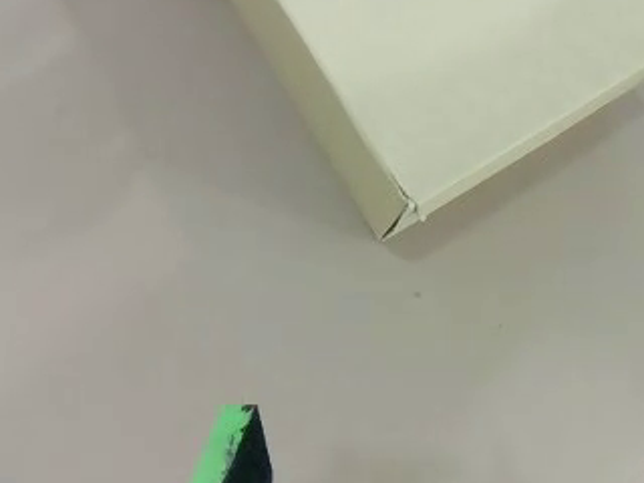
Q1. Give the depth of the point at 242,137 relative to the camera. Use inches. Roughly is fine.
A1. 19 in, roughly.

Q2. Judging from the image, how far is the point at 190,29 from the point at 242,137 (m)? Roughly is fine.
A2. About 0.09 m, straight-line.

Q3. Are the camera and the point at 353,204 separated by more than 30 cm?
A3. Yes

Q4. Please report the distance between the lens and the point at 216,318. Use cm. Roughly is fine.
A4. Depth: 47 cm.

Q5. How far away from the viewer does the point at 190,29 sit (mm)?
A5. Around 501 mm.

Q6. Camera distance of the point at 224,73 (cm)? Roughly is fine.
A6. Roughly 50 cm.

